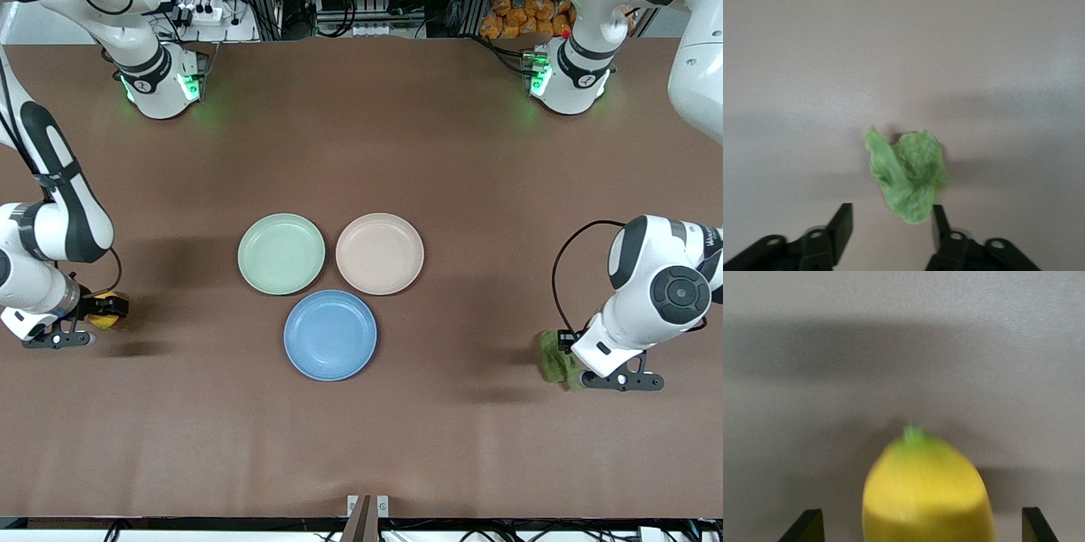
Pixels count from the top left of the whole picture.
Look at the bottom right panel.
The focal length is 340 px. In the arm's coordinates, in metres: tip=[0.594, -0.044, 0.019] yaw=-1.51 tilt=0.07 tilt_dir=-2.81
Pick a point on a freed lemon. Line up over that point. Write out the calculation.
Freed lemon: pixel (929, 519)
Going straight down, the gripper lands at: (923, 512)
Offset right in the picture ~ 0.003 m
Offset up in the picture ~ 0.015 m (measured in the arm's xy plane; from this camera angle, the point appears below the landing spot)
Picture right, in the arm's axes = (cos(yaw), sin(yaw)) = (cos(-1.51), sin(-1.51)) = (0.061, -0.998)
Picture up, in the arm's axes = (-sin(yaw), cos(yaw)) = (0.998, 0.061)
Move = offset right * picture right + offset up * picture up = 0.003 * (0.061, -0.998) + 0.015 * (0.998, 0.061) = (0.015, -0.002) m
Target = tip + move = (0.594, -0.044) + (0.015, -0.002) = (0.609, -0.046) m
Length of the move = sqrt(0.015**2 + (-0.002)**2) = 0.015 m
Lined up before moving (within 0.02 m)? 0.015 < 0.02, so yes
